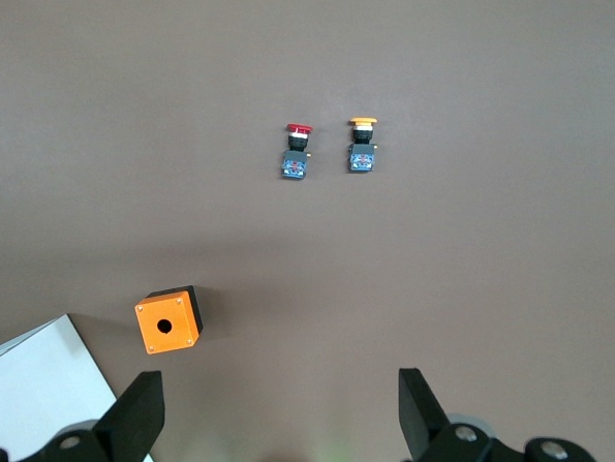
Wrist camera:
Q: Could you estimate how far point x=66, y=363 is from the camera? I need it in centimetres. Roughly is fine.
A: 59
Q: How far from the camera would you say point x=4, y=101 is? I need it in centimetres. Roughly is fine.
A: 59
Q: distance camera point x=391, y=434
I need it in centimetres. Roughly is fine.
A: 69
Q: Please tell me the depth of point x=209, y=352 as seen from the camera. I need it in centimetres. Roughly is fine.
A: 66
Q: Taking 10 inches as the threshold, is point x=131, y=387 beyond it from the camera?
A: No
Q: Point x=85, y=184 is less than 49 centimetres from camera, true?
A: No
